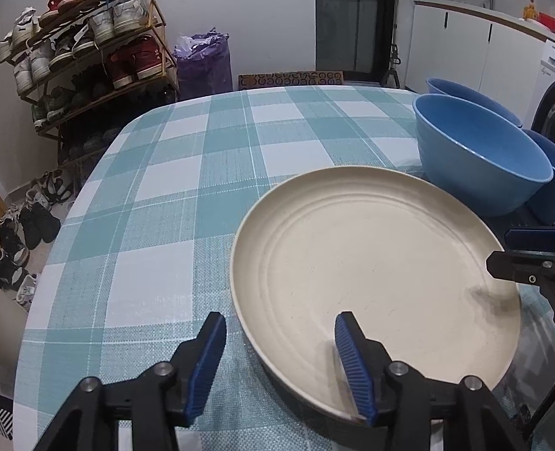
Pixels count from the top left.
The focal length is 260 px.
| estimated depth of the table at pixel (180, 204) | 249mm. |
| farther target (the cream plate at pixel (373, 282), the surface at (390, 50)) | The surface at (390, 50). |
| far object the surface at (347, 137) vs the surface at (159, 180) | The surface at (347, 137). |
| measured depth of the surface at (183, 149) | 332mm. |
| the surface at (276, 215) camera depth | 187mm. |
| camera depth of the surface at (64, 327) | 155mm. |
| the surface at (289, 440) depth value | 109mm. |
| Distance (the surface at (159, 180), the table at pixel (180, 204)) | 63mm. |
